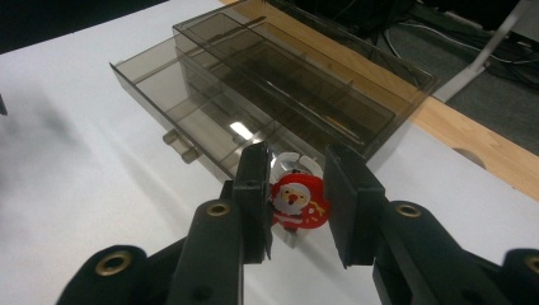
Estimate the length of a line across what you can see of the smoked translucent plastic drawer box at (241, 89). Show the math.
True span ≈ 24.9 cm
Opposite edges: (140, 104), (409, 65)
Span in the image = sqrt((409 - 140)^2 + (104 - 65)^2) = 272 px
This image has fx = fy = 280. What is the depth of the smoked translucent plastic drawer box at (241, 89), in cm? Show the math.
Depth = focal length * true span / span in the image = 280 * 24.9 / 272 = 25.6 cm
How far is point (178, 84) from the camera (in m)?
0.376
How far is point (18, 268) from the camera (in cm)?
23.6
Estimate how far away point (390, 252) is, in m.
0.068
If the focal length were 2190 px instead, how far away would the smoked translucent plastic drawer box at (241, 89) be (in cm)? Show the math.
Depth = focal length * true span / span in the image = 2190 * 24.9 / 272 = 200.5 cm
